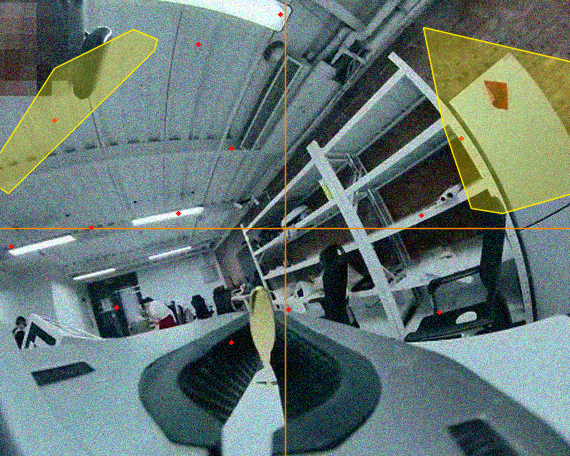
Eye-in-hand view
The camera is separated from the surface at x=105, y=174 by 1.79 m.
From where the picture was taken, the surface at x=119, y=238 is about 3.43 m away.
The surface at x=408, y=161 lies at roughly 1.41 m from the camera.
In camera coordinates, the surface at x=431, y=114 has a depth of 1.31 m.
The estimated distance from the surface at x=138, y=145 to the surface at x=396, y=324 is 3.07 m.
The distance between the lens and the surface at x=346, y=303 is 1.46 m.
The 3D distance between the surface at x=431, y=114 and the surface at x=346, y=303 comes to 1.78 m.
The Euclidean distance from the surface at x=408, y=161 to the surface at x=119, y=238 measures 5.24 m.
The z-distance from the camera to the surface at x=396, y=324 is 1.38 m.
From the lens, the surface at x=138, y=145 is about 1.67 m away.
